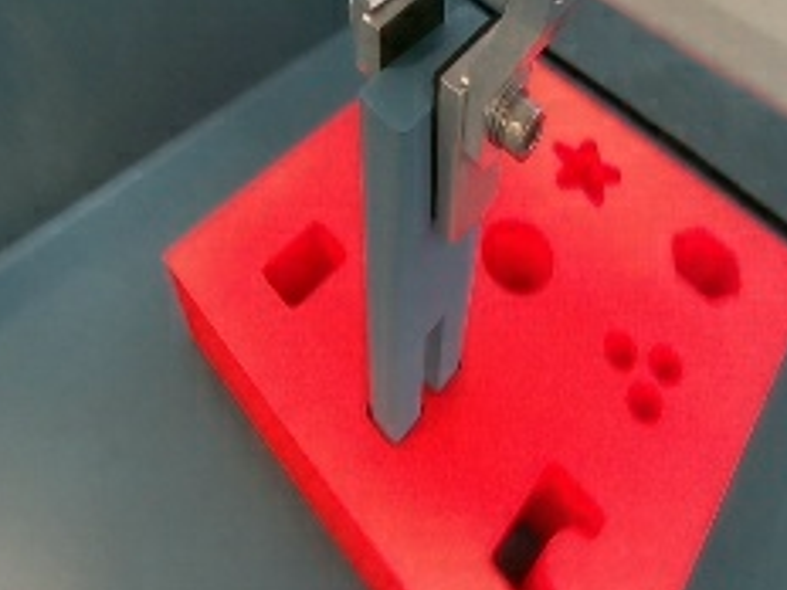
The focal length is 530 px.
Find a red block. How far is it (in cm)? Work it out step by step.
Position in the image: (602, 364)
Endpoints: (330, 528), (751, 218)
Apparent size = sqrt((751 - 330)**2 + (528 - 218)**2) = 523 px
True size ~ 23.8 cm
Distance = focal length * true size / apparent size = 530 * 23.8 / 523 = 24.1 cm
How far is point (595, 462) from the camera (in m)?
0.204
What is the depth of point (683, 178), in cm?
28.4
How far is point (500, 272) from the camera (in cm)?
28.1
